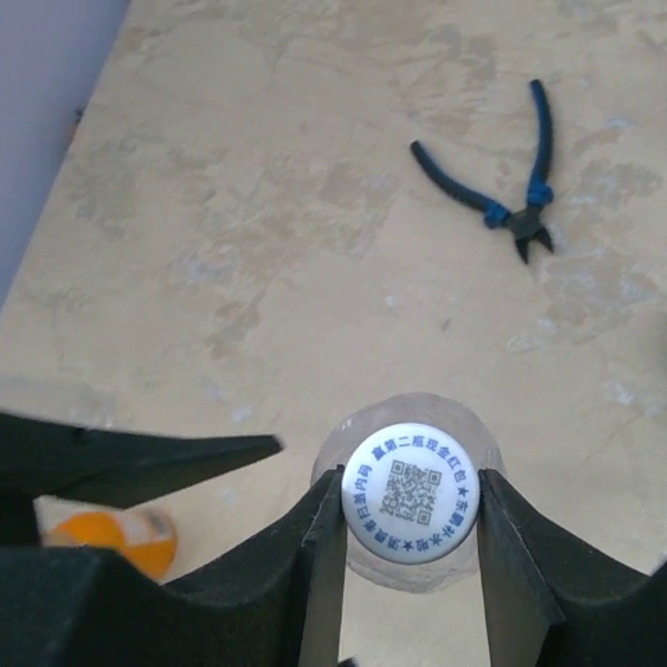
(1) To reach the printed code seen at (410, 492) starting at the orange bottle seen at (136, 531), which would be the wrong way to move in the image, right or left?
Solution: Left.
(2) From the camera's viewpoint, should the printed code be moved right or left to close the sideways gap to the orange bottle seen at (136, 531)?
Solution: Left.
